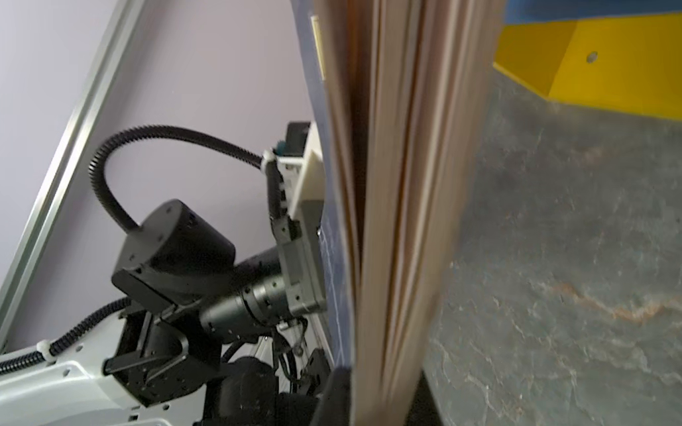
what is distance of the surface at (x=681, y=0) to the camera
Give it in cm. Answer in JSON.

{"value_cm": 15.4}

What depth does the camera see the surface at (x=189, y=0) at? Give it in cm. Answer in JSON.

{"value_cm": 62.3}

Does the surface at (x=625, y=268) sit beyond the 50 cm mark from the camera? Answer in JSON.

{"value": false}

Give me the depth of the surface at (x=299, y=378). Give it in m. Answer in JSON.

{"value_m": 0.645}

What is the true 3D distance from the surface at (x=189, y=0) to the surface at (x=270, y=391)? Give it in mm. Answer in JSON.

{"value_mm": 495}

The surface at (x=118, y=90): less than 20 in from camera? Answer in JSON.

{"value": false}

